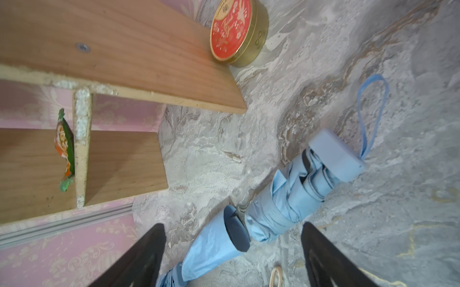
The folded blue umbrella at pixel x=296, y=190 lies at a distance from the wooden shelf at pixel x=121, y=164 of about 19.2 in.
